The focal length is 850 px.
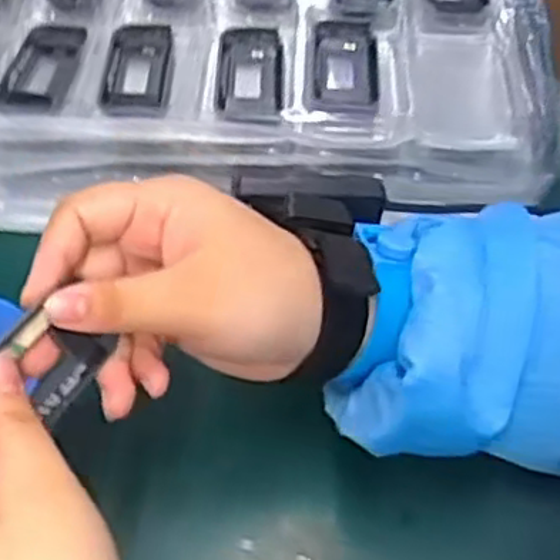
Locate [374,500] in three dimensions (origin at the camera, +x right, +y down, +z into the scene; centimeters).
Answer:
(4.2, 9.9, 41.3)

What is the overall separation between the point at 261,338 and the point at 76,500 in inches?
3.62

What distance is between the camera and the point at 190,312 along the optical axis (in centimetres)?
32.6

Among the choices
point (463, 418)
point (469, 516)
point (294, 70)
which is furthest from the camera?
point (294, 70)

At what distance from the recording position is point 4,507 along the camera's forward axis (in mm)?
272

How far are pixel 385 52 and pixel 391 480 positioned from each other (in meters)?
0.238

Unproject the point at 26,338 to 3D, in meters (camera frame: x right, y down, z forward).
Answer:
(-0.097, 0.022, 0.323)

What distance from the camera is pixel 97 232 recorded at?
34.1 cm

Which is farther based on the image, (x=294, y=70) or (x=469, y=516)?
(x=294, y=70)

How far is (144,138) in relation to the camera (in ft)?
1.495

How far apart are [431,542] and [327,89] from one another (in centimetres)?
23.2

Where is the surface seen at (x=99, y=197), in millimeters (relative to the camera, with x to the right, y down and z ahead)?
(-73, -33, 338)

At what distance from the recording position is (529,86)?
19.49 inches

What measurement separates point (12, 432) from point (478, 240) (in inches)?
8.03

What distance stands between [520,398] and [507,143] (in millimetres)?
138

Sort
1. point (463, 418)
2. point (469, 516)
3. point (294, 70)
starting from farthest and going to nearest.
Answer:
1. point (294, 70)
2. point (469, 516)
3. point (463, 418)

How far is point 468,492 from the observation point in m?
0.415

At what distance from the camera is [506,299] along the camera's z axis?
0.373 m

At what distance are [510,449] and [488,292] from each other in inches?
2.92

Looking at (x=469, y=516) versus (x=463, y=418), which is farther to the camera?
(x=469, y=516)

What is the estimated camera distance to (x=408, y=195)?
1.580 feet

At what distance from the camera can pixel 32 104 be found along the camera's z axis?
1.509 ft
